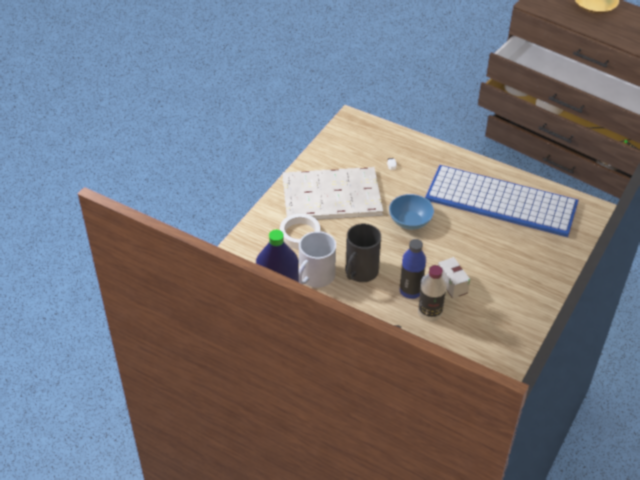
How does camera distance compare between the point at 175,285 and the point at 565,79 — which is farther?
the point at 565,79

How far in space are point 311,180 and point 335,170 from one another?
0.234 feet

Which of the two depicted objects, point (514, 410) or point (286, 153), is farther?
point (286, 153)

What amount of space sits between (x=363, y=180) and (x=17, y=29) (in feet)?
7.688

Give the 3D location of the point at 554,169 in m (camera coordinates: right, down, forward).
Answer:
(0.857, -0.258, 3.662)

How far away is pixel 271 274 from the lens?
1.676 m

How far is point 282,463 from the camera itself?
2.073 meters

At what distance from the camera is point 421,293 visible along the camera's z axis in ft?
7.155

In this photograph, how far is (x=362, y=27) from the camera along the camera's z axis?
168.25 inches

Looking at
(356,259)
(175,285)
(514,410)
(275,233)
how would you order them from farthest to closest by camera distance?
(356,259) > (275,233) > (175,285) > (514,410)

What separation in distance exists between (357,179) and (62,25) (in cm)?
225.3

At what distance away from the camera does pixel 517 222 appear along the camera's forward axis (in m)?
2.423

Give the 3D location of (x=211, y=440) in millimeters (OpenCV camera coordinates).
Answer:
(-236, 436, 2178)

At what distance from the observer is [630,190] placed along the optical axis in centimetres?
189.9

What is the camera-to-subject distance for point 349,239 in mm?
2279

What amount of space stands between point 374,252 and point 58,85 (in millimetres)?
2193

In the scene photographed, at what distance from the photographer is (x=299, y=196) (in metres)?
2.470
